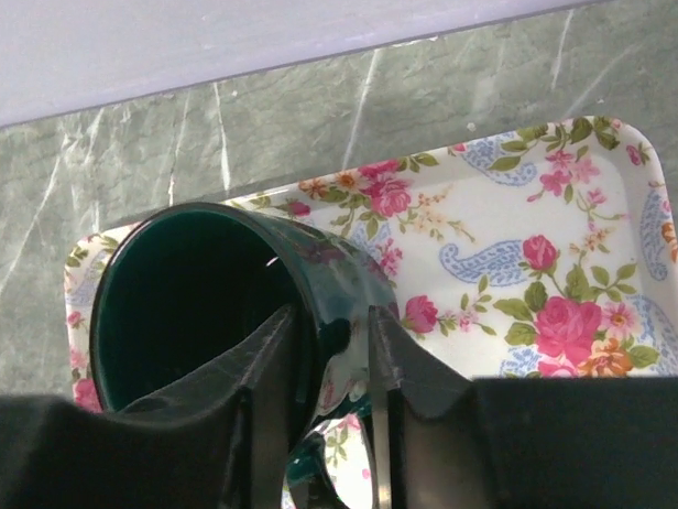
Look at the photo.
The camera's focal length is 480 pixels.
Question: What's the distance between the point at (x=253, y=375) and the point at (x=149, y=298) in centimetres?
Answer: The distance from the point at (x=253, y=375) to the point at (x=149, y=298) is 9.7 cm.

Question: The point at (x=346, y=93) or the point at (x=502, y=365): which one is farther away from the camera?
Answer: For the point at (x=346, y=93) versus the point at (x=502, y=365), the deeper object is the point at (x=346, y=93).

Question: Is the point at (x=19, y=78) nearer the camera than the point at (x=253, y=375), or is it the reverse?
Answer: Between the point at (x=19, y=78) and the point at (x=253, y=375), the one closer to the camera is the point at (x=253, y=375).

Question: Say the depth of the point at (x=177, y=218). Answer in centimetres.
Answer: The estimated depth of the point at (x=177, y=218) from the camera is 15.2 cm.

